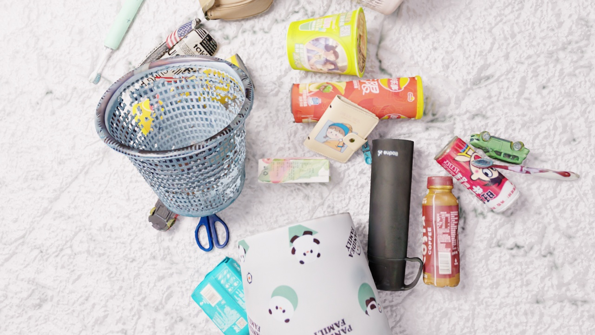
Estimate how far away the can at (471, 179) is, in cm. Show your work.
Edges: (444, 146), (511, 205)
True span across the view ≈ 14.3 cm
Apparent span = sqrt((511 - 444)^2 + (205 - 146)^2) = 89 px
Focal length ≈ 430 px
Distance = focal length * true span / apparent span = 430 * 14.3 / 89 = 69.1 cm
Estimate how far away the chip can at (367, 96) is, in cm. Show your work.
Edges: (291, 101), (423, 97)
True span across the view ≈ 22.3 cm
Apparent span = sqrt((423 - 291)^2 + (101 - 97)^2) = 132 px
Distance = focal length * true span / apparent span = 430 * 22.3 / 132 = 72.6 cm
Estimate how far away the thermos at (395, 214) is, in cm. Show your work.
Edges: (385, 138), (397, 291)
True span across the view ≈ 25.2 cm
Apparent span = sqrt((397 - 385)^2 + (291 - 138)^2) = 153 px
Distance = focal length * true span / apparent span = 430 * 25.2 / 153 = 70.8 cm
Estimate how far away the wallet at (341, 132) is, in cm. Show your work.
Edges: (357, 104), (323, 155)
True span across the view ≈ 10.2 cm
Apparent span = sqrt((357 - 323)^2 + (155 - 104)^2) = 61 px
Distance = focal length * true span / apparent span = 430 * 10.2 / 61 = 71.9 cm
